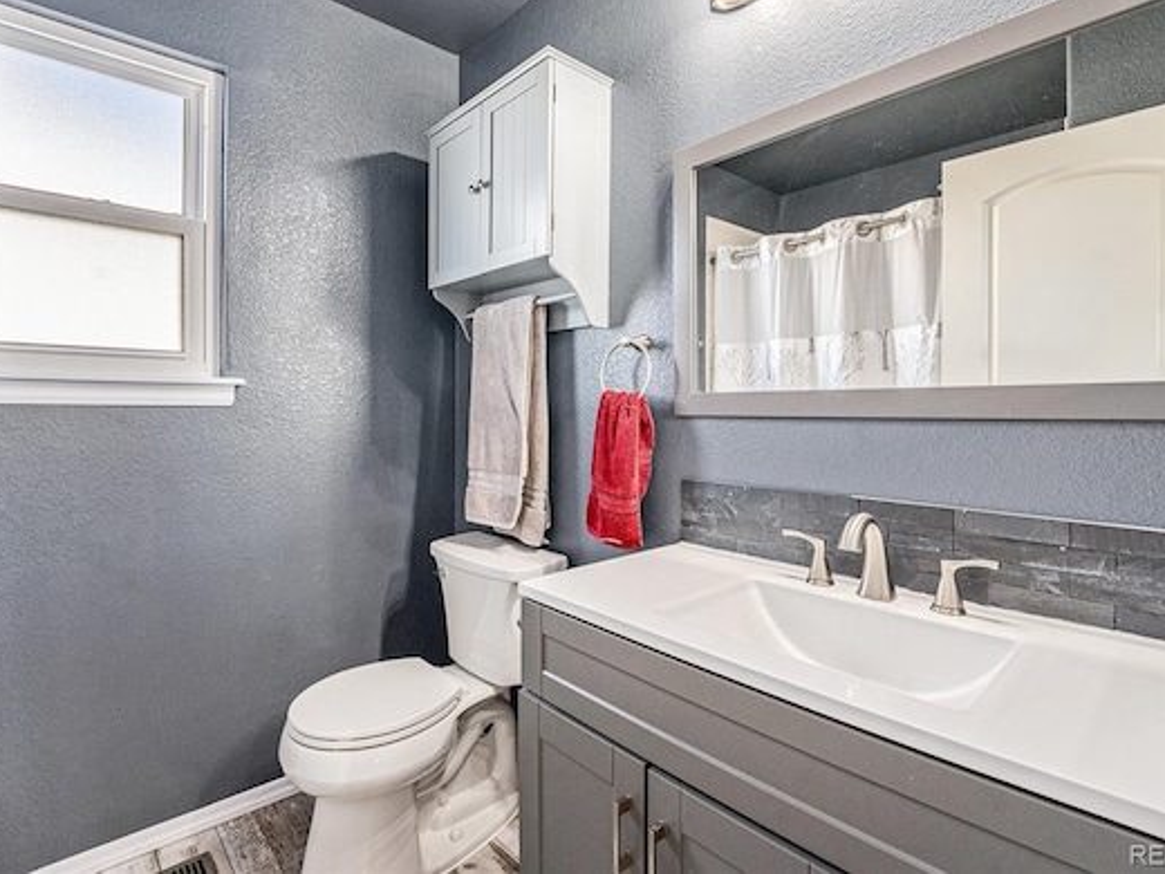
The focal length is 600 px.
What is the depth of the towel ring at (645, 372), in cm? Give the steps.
Edges: (639, 334), (639, 395)
Actual span: about 15.9 cm
Apparent span = 395 - 334 = 61 px
Depth = focal length * actual span / apparent span = 600 * 15.9 / 61 = 156.4 cm
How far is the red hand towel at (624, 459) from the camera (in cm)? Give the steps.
Edges: (629, 390), (612, 546)
Actual span: about 38.8 cm
Apparent span = sqrt((629 - 612)^2 + (546 - 390)^2) = 157 px
Depth = focal length * actual span / apparent span = 600 * 38.8 / 157 = 148.3 cm
